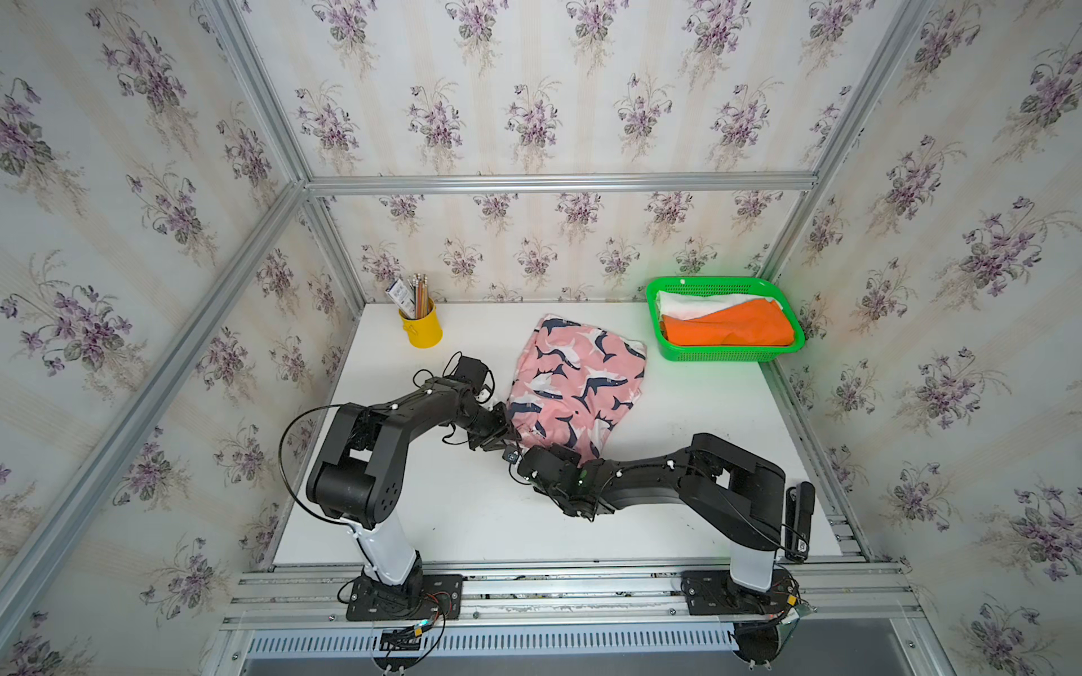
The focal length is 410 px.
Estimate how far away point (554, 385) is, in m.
1.02
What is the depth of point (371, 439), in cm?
53.2
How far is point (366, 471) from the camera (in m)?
0.48
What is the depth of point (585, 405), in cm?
98.8
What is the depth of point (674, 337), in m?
1.04
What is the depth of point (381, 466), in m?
0.48
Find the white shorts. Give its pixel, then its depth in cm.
(673, 307), 111.9 cm
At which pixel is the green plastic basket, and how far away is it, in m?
(673, 352), 1.028 m
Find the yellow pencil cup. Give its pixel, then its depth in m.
(425, 332), 1.062 m
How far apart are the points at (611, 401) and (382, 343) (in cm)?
63.8
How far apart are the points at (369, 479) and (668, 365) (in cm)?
81.0
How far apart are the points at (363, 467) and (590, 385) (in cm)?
61.3
